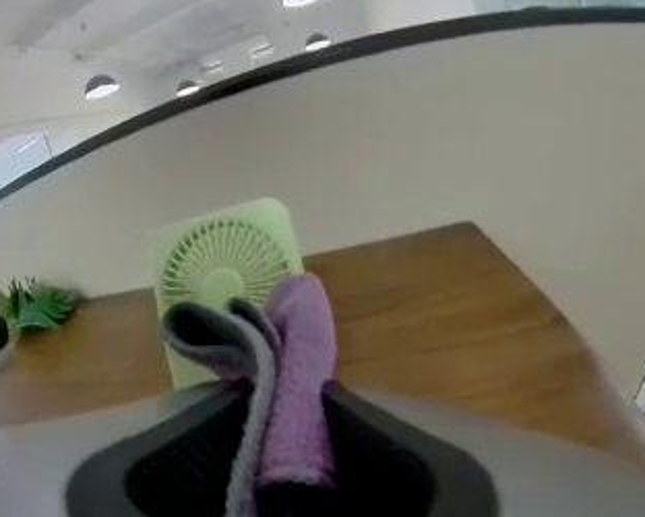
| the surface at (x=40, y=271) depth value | 20.0 in |
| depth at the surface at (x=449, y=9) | 98.2 in |
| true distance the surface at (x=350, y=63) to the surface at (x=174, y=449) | 16.2 in |
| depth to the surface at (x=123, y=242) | 18.4 in |
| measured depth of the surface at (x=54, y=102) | 132.0 in |
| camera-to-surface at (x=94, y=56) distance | 146.6 in |
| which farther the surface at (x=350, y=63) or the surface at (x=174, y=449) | the surface at (x=350, y=63) |
